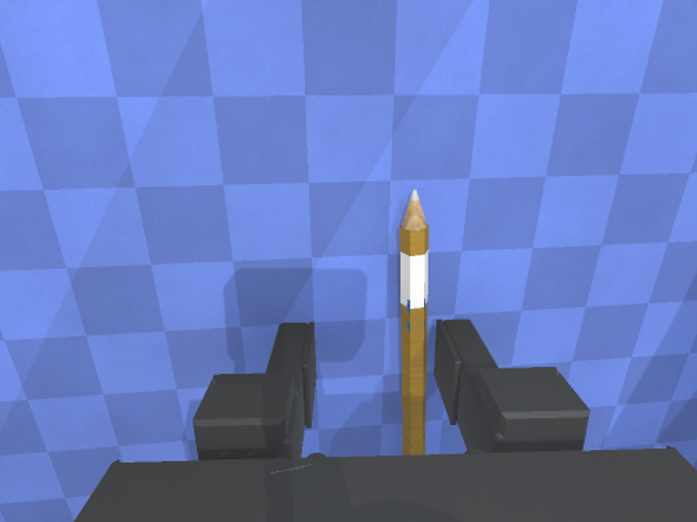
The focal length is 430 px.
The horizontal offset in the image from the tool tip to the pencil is 1.2cm to the right.
